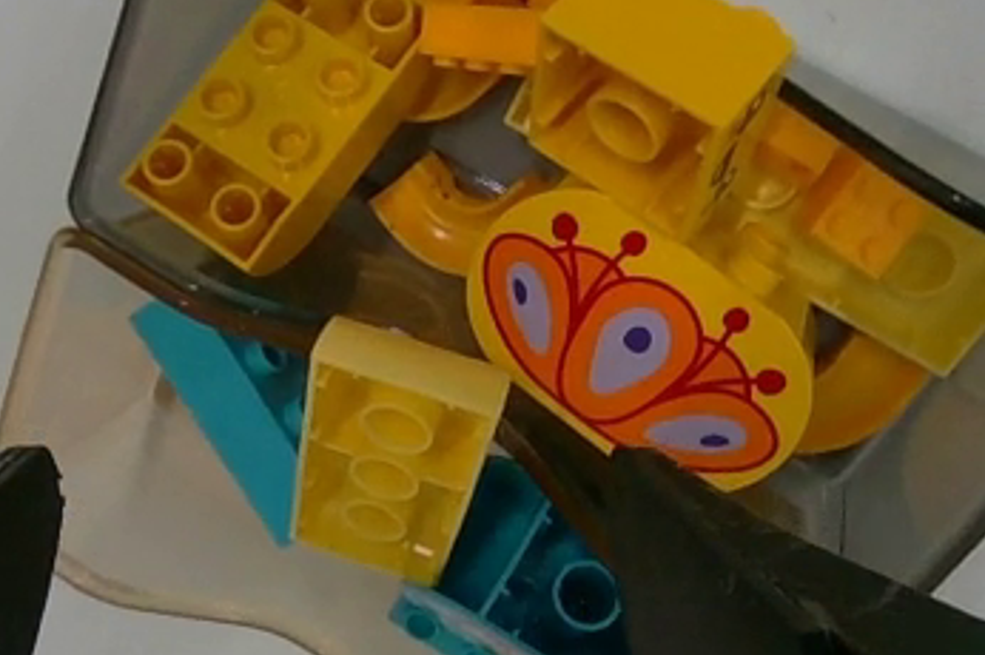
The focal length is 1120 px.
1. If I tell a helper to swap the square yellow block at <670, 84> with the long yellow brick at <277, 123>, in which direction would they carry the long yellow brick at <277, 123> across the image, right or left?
right
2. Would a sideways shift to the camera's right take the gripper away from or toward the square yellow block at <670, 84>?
toward
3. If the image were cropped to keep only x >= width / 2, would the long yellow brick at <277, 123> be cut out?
yes
